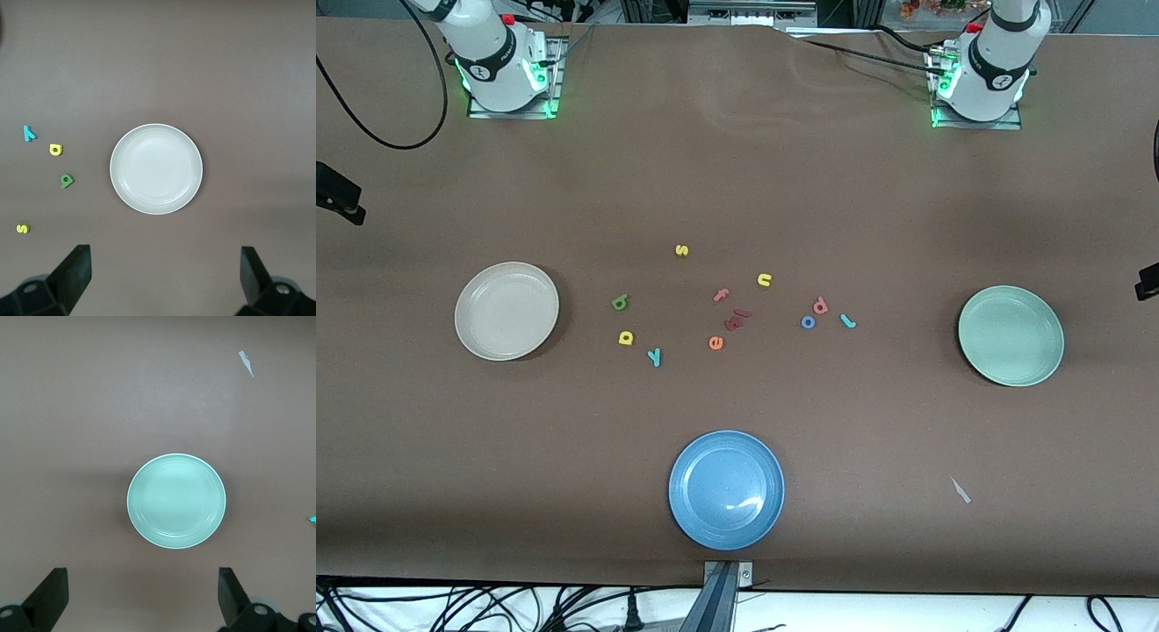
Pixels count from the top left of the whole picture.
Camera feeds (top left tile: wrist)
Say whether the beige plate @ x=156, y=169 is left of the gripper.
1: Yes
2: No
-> 1
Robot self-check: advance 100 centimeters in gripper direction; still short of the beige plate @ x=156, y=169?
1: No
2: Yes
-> 1
